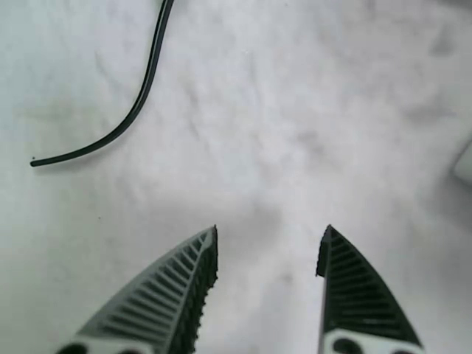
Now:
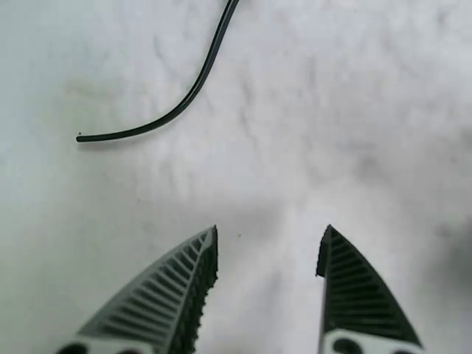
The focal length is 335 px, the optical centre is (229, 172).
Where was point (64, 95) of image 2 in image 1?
[15, 120]
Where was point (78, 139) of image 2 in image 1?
[32, 163]
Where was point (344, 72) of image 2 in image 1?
[285, 68]
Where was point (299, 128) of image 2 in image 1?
[248, 129]
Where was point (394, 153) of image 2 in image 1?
[344, 144]
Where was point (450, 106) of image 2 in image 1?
[395, 90]
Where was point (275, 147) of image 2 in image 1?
[227, 150]
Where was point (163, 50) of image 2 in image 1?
[105, 64]
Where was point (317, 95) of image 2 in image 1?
[262, 94]
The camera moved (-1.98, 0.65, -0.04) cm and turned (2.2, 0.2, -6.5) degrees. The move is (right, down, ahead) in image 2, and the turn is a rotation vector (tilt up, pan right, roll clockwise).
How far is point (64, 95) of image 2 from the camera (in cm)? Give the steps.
Same point in image 1: (15, 120)
Lens distortion: small
With the camera's turn undone = (15, 120) rotated by (-2.2, -0.2, 6.5) degrees = (21, 109)
Shift in x = 21 - 64 = -43 px
Pixels from centre = 21 - 229 = -208 px
Depth = (focal length * move right - pixels from centre * move ahead) / shift = (335 * (-1.98) - (-208) * (-0.04)) / (-43) = (-663.3 - 8.32) / (-43) = -671.62 / (-43) = 15.6 cm
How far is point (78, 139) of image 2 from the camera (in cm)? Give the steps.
Same point in image 1: (32, 163)
Lens distortion: small
With the camera's turn undone = (32, 163) rotated by (-2.2, -0.2, 6.5) degrees = (32, 154)
Shift in x = 32 - 78 = -46 px
Pixels from centre = 32 - 229 = -197 px
Depth = (focal length * move right - pixels from centre * move ahead) / shift = (335 * (-1.98) - (-197) * (-0.04)) / (-46) = (-663.3 - 7.88) / (-46) = -671.18 / (-46) = 14.6 cm
